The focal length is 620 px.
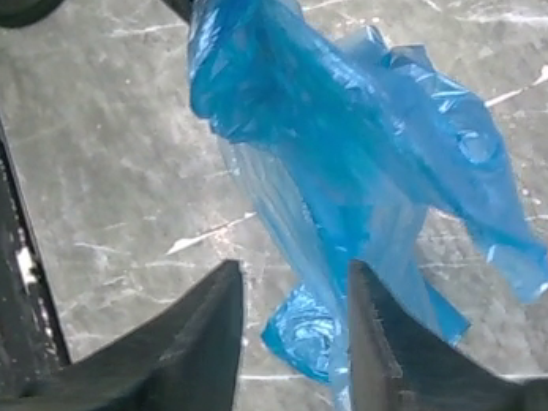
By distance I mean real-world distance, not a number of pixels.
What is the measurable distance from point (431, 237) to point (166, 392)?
0.372 m

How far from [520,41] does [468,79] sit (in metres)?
0.048

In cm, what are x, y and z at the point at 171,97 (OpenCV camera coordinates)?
(-8.3, -8.8, 51.0)

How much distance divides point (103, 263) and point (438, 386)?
0.449 m

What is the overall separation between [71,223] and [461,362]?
465mm

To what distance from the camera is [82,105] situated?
1.741 ft

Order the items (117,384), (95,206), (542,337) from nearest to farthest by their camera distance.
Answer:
(117,384) → (542,337) → (95,206)

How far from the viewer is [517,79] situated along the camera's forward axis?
44.1cm

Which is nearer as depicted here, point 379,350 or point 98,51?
point 379,350

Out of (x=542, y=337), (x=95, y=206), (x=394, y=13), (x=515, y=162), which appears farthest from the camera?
(x=95, y=206)

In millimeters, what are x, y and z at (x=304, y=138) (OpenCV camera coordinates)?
(7, -16, 150)

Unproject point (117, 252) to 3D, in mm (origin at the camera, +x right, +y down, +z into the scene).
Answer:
(-122, 36, 496)

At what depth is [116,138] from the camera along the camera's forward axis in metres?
0.516

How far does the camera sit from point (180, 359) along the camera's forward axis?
93mm

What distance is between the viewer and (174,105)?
1.667 feet

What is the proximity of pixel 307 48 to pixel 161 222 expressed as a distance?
0.368 meters

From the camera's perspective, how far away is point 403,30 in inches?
18.51

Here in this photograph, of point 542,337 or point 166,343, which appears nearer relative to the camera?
point 166,343

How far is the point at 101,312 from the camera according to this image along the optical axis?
0.490 metres

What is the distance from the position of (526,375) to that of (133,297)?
0.953 feet

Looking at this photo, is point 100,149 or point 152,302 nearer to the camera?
point 152,302

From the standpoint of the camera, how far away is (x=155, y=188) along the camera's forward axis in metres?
0.498

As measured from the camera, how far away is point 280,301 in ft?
1.492
